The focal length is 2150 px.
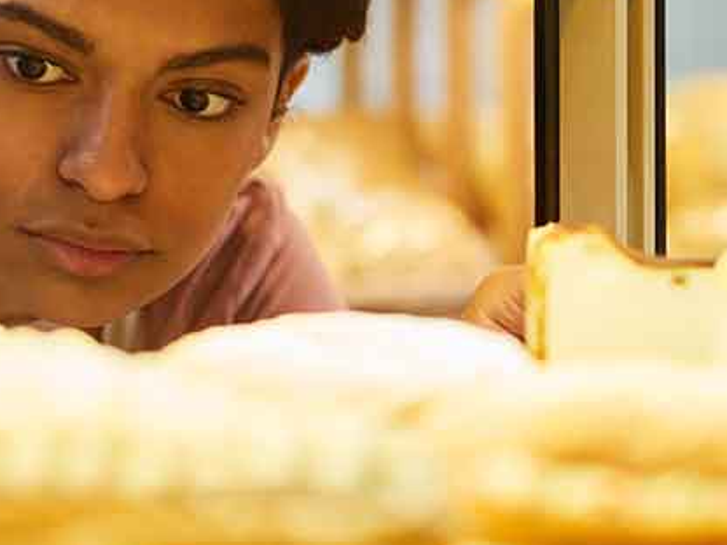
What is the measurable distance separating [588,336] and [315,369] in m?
0.18

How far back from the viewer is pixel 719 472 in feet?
2.42

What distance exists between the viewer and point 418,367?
0.88 meters

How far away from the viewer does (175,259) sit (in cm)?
113

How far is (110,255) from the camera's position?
1098 mm

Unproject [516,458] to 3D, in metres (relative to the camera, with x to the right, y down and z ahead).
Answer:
(0.05, 0.07, 0.75)

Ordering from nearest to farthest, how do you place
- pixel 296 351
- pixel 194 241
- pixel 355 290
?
pixel 296 351 < pixel 194 241 < pixel 355 290

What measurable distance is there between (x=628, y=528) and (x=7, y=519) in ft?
0.69

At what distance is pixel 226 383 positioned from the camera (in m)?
0.80

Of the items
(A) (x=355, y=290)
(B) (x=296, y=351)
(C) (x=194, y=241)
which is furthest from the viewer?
(A) (x=355, y=290)

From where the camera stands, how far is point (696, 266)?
1004 millimetres

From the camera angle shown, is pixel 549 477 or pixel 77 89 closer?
pixel 549 477

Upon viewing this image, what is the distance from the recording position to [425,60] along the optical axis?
162cm

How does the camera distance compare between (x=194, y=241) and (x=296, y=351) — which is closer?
(x=296, y=351)

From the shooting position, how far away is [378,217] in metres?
1.80

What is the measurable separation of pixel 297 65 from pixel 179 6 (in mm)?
100

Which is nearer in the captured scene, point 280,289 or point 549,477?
point 549,477

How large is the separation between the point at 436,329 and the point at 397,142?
819mm

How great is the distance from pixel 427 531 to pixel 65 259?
44cm

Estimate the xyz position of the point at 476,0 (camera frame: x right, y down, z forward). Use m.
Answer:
(0.07, -0.17, 1.34)

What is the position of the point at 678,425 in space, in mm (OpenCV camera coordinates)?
(108, 53, 734)

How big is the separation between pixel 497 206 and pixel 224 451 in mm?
1371

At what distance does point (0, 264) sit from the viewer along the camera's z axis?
1087 millimetres
